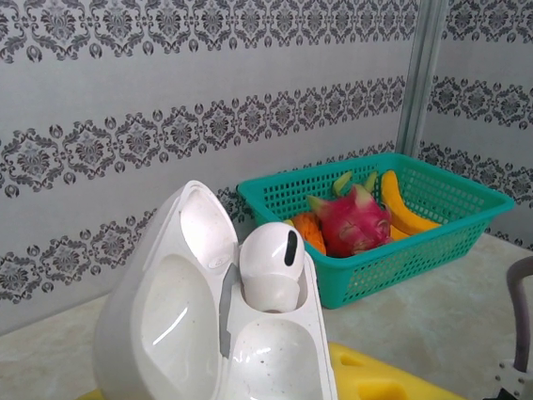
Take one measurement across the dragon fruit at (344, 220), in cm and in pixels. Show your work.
True size ≈ 9.1 cm
Endpoints: (321, 229), (380, 207)
Size in pixels = sqrt((380 - 321)^2 + (229 - 207)^2) = 63 px
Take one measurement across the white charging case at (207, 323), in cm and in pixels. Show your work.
True size ≈ 4.0 cm
Endpoints: (124, 277), (337, 396)
Size in pixels = sqrt((337 - 124)^2 + (396 - 277)^2) = 244 px
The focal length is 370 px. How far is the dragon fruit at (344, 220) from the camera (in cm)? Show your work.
Depth = focal length * true size / size in pixels = 370 * 9.1 / 63 = 53.4 cm
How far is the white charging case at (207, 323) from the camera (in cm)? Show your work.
Depth = focal length * true size / size in pixels = 370 * 4.0 / 244 = 6.1 cm
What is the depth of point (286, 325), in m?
0.073
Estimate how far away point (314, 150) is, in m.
0.670
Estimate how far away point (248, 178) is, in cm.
60.4
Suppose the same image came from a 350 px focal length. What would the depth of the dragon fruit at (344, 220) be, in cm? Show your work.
Depth = focal length * true size / size in pixels = 350 * 9.1 / 63 = 50.6 cm
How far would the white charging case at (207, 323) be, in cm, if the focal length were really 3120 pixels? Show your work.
Depth = focal length * true size / size in pixels = 3120 * 4.0 / 244 = 51.1 cm
